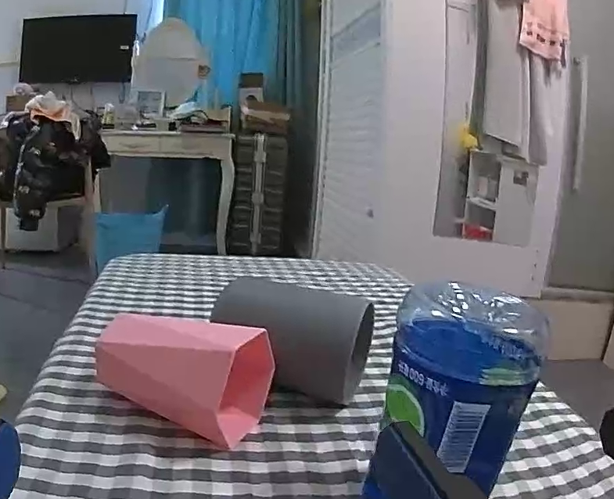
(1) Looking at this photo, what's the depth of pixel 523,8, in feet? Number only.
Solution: 4.3
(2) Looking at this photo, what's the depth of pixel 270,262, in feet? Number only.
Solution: 2.1
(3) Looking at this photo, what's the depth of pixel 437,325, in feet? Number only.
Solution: 0.6
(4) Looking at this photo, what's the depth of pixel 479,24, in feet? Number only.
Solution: 4.5
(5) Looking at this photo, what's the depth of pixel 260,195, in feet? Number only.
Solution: 8.2
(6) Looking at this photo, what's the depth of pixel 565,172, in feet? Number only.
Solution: 5.2
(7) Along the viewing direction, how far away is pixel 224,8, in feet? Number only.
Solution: 8.7
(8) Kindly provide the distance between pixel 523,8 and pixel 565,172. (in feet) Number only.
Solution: 2.0
